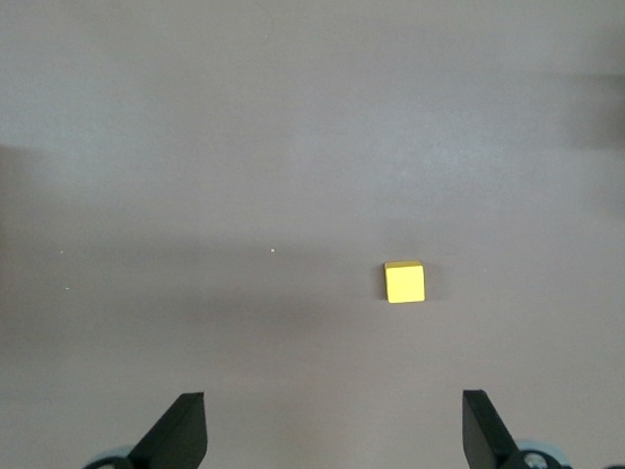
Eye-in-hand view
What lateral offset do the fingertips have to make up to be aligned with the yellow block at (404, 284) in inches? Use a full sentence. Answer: Compared with the fingertips, the yellow block at (404, 284) sits off to the side by 2.8 in to the right.
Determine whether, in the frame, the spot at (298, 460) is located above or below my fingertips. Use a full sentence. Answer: In the frame, the spot at (298, 460) is below the fingertips.
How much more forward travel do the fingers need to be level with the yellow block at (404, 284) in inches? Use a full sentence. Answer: Moving straight along its axis, the tool tip reaches the level of the yellow block at (404, 284) after 16.8 in.
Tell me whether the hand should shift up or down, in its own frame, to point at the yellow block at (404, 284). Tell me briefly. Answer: Shift down.
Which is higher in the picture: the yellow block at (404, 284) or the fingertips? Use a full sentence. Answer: In the picture, the yellow block at (404, 284) appears higher than the fingertips.
